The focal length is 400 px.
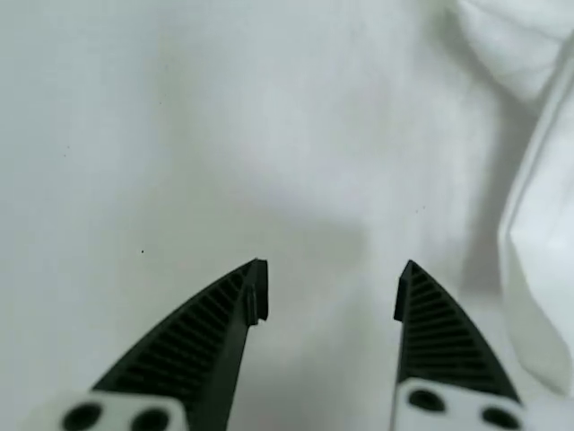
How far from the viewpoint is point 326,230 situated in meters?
0.158

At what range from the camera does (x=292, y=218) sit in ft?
0.535

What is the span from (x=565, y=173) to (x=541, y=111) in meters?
0.021

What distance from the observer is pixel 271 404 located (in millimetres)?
173

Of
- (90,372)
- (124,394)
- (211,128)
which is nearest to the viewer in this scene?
(124,394)

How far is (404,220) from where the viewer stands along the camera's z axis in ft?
0.478

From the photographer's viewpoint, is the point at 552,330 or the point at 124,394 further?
the point at 552,330

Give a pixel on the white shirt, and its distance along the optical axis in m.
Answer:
(538, 269), 0.130 m

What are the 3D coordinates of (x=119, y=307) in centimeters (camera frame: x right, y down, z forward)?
(-8.4, 4.6, 20.4)

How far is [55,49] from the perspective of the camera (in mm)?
208

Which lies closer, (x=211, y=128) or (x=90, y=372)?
(x=211, y=128)

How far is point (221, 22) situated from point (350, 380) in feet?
0.504

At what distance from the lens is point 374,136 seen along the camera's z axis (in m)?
0.148

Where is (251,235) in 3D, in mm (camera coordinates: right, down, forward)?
(-15, 9, 171)

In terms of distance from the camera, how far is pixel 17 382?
24.1 centimetres

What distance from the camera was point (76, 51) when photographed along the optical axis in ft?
0.662

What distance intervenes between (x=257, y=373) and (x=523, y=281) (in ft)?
0.359
